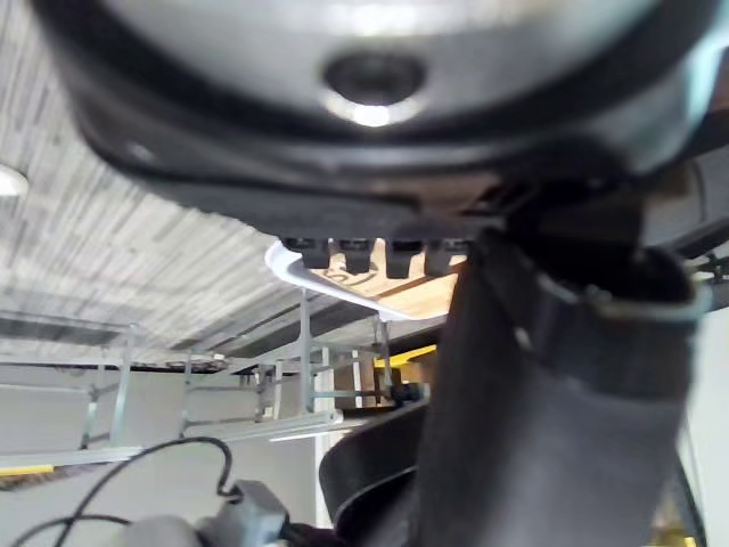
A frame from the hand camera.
depth from camera for point (510, 400)
Measure in metres.
0.05m.

what is distance of point (345, 230) to the camera
Measure in metres.
Roughly 0.08m.

When you look at this photo, can you tell me which of the two, point (34, 94) or point (360, 246), is positioned farther away from the camera that took it?
Farther: point (34, 94)

How far off is point (436, 207) from whoever took this picture, in metres?
Maybe 0.06m.

Can you tell how far point (599, 527) is from the camera, in metres?
I'd say 0.05m.

Can you tell how far point (478, 219) is from the camera, in metres?
Maybe 0.06m.

